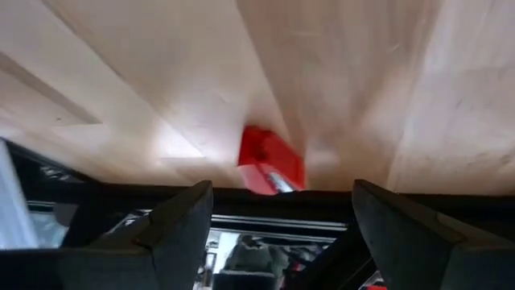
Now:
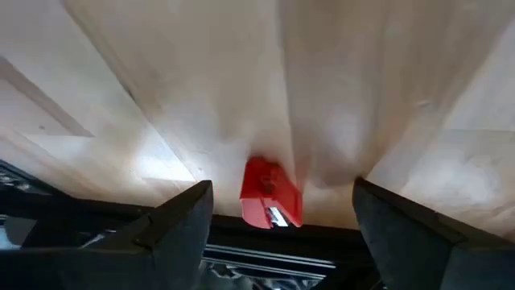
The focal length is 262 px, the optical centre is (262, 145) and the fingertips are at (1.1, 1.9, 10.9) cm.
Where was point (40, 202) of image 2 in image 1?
[78, 190]
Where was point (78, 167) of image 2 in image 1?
[103, 155]
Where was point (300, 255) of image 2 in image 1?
[312, 220]
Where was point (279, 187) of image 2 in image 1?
[275, 153]
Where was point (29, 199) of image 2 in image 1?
[69, 188]
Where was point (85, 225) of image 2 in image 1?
[118, 207]
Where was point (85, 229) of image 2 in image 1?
[119, 210]
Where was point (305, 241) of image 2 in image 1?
[315, 205]
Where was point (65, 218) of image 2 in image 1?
[102, 203]
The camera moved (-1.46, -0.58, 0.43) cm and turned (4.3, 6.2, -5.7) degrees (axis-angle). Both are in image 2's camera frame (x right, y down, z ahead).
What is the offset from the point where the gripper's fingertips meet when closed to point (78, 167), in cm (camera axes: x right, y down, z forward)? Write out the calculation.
Same point in image 1: (103, 155)
Lens distortion: small
Corrected for the turn = (103, 155) rotated by (-4.3, -6.2, 5.7) degrees = (59, 158)
Disparity in x = 59 - 78 = -19 px
Pixels from centre = 59 - 262 = -203 px
Depth = (focal length * move right - pixels from centre * move ahead) / disparity = (262 * (-1.46) - (-203) * 0.43) / (-19) = (-382.52 - (-87.29)) / (-19) = -295.23 / (-19) = 15.5 cm
Right of the camera = (x - centre x) * depth / focal length = (78 - 262) * 15.5 / 262 = -10.9 cm
Down from the camera = (y - centre y) * depth / focal length = (167 - 145) * 15.5 / 262 = 1.3 cm
From the fingertips = (right, down, depth) - fingertips = (-10.9, 1.3, 15.5) - (1.1, 1.9, 10.9) = (-12.0, -0.6, 4.6) cm
Would the fingertips close on that exact spot? no
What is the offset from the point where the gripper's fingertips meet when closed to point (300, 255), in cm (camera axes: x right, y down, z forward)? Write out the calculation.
Same point in image 1: (312, 220)
Lens distortion: small
Corrected for the turn = (312, 220) rotated by (-4.3, -6.2, 5.7) degrees = (275, 244)
Disparity in x = 275 - 300 = -25 px
Pixels from centre = 275 - 262 = 13 px
Depth = (focal length * move right - pixels from centre * move ahead) / disparity = (262 * (-1.46) - 13 * 0.43) / (-25) = (-382.52 - 5.59) / (-25) = -388.11 / (-25) = 15.5 cm
Right of the camera = (x - centre x) * depth / focal length = (300 - 262) * 15.5 / 262 = 2.2 cm
Down from the camera = (y - centre y) * depth / focal length = (255 - 145) * 15.5 / 262 = 6.5 cm
From the fingertips = (right, down, depth) - fingertips = (2.2, 6.5, 15.5) - (1.1, 1.9, 10.9) = (1.1, 4.6, 4.6) cm
Would the fingertips close on that exact spot? no
